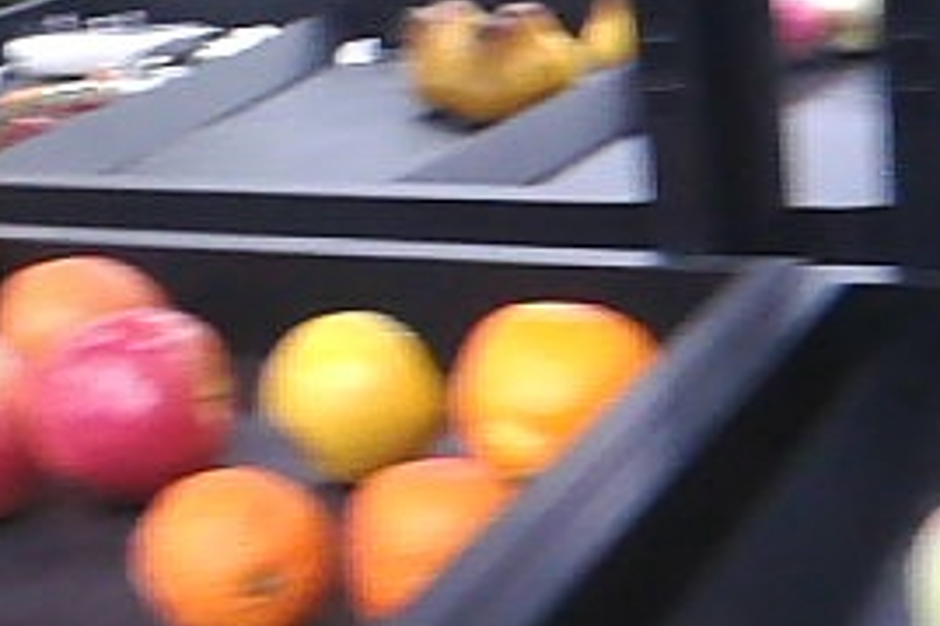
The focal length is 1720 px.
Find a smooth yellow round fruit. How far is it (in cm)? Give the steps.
Location: (347, 382)
Opposite edges: (299, 448), (415, 332)
Size in the image = sqrt((415 - 299)^2 + (448 - 332)^2) = 164 px
Actual size: about 8.0 cm
Distance = focal length * actual size / size in the image = 1720 * 8.0 / 164 = 83.9 cm
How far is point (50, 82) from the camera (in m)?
1.849
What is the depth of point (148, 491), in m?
0.848
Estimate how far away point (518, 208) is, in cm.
106.5
